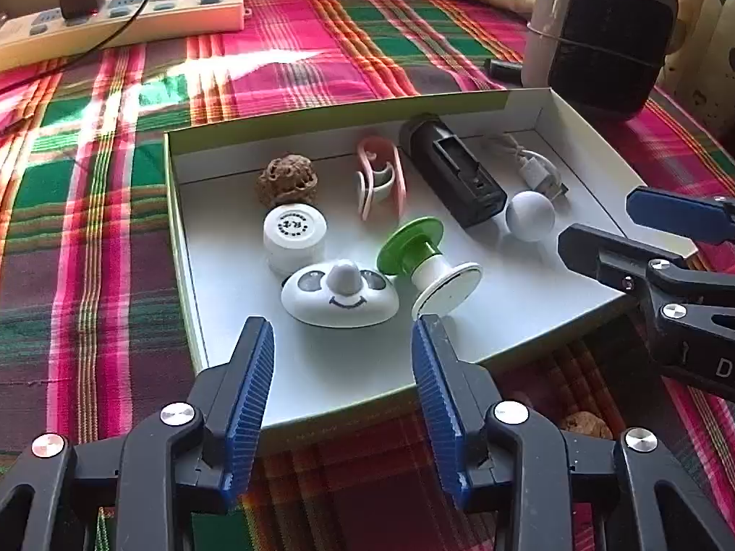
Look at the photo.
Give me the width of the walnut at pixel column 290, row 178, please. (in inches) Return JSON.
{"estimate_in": 1.1}
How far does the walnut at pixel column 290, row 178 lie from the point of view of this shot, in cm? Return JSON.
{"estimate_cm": 19.8}
